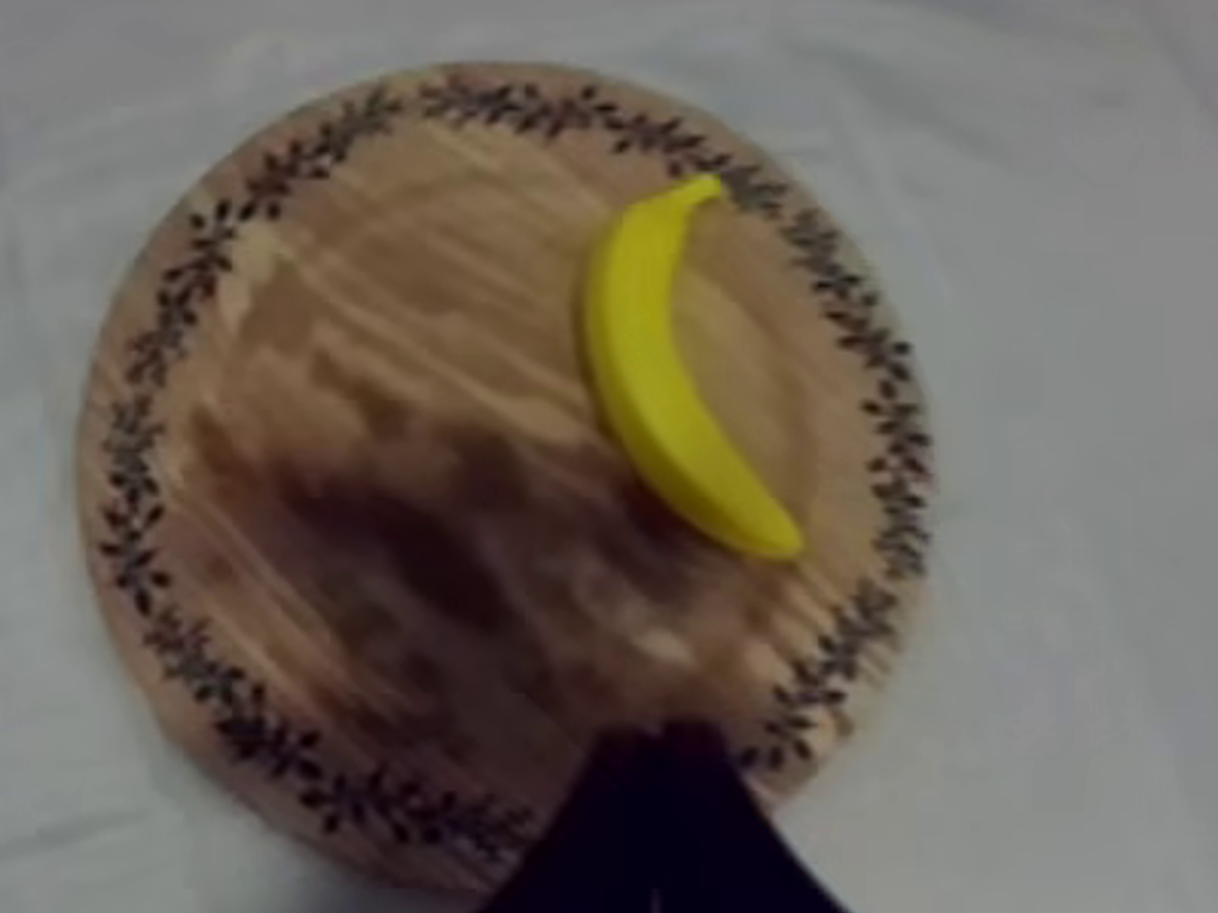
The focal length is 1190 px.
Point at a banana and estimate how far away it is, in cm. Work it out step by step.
Position in the image: (688, 459)
Opposite edges: (638, 202), (714, 539)
Apparent size = √((714 − 638)² + (539 − 202)²) = 345 px
Real size ≈ 12.3 cm
Distance from the camera = focal length × real size / apparent size = 1190 × 12.3 / 345 = 42.4 cm
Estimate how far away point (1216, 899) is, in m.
0.435
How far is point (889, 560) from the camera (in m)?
0.423
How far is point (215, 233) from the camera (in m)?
0.396
